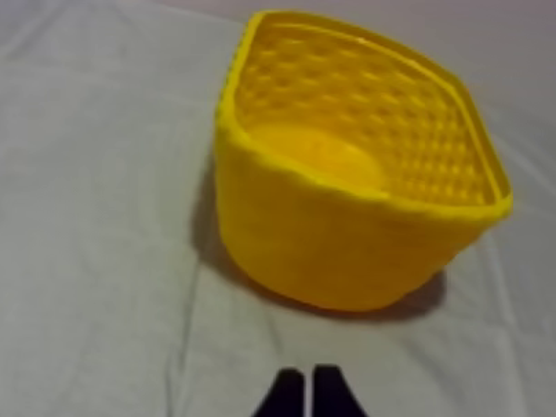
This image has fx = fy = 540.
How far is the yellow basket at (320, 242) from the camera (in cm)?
27.5
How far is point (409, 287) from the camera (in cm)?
31.5
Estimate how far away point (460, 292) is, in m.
0.38
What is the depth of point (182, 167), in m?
0.37
